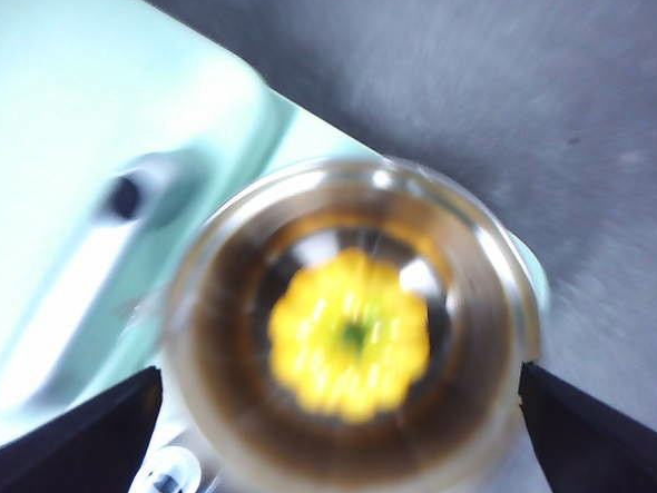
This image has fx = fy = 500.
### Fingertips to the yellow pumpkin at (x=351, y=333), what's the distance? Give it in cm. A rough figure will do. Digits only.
11

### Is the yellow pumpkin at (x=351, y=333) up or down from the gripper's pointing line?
down

